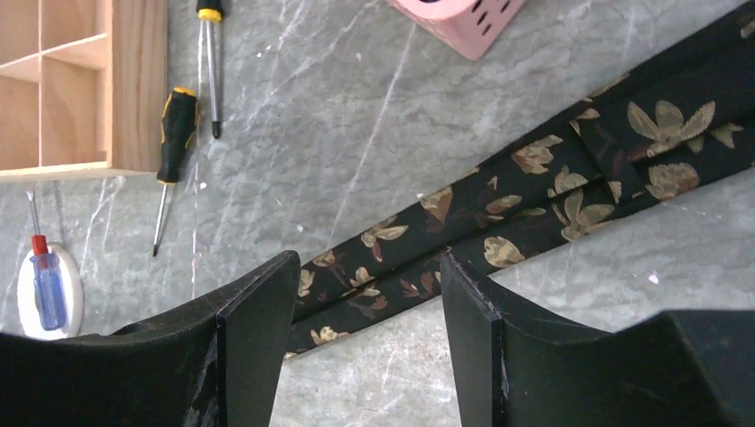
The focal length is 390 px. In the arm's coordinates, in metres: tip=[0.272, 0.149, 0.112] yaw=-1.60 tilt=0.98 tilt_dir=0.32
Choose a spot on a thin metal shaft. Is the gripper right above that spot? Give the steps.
Thin metal shaft: at (158, 227)
Where the gripper would land: (451, 246)
Error right in the image ≈ -0.278 m
Error up in the image ≈ 0.010 m
Image right, in the arm's axes = (cos(yaw), sin(yaw)) = (cos(-1.60), sin(-1.60)) = (-0.029, -1.000)
Image up, in the arm's axes = (-sin(yaw), cos(yaw)) = (1.000, -0.029)
Move = error right × image right + error up × image up = -0.278 × (-0.029, -1.000) + 0.010 × (1.000, -0.029) = (0.018, 0.278) m
Goal = tip + move = (0.272, 0.149) + (0.018, 0.278) = (0.290, 0.427) m
Length of the move = √(0.018² + 0.278²) = 0.279 m
Lined up (within 0.02 m)? 0.279 ≥ 0.02, so no
